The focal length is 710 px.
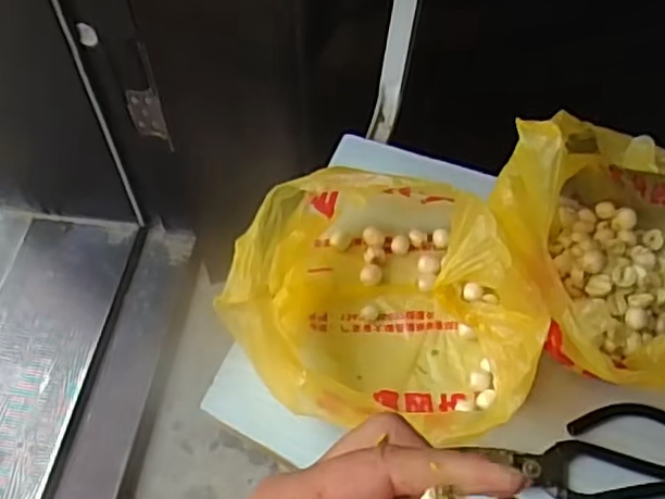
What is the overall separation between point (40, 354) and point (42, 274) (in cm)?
12.7

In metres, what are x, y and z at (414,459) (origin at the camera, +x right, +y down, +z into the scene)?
(0.027, 0.069, 0.234)

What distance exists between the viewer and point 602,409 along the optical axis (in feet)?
1.653

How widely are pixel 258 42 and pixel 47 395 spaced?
0.495 metres

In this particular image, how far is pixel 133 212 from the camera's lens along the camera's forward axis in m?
1.021

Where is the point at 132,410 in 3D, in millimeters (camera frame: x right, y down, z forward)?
(-247, 198, 880)

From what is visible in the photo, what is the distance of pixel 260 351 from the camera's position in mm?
455

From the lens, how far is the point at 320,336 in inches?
21.34

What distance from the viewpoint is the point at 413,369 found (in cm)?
52.5

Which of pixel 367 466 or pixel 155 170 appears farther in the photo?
pixel 155 170

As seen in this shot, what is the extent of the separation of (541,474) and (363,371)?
14.1 cm

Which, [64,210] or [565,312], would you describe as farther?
[64,210]

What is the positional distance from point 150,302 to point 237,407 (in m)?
0.478

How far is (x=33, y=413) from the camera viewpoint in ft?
2.798

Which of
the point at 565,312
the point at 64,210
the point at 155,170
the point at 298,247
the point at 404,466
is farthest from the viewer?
the point at 64,210

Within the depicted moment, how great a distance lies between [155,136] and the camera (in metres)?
0.852

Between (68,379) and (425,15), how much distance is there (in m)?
0.631

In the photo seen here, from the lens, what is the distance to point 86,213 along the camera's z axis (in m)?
1.032

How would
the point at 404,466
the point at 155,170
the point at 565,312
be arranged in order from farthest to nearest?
the point at 155,170, the point at 565,312, the point at 404,466

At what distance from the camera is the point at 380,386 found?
1.692ft

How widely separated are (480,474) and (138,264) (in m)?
0.829

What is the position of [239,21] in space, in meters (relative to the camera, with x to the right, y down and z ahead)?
(-0.109, -0.267, 0.835)
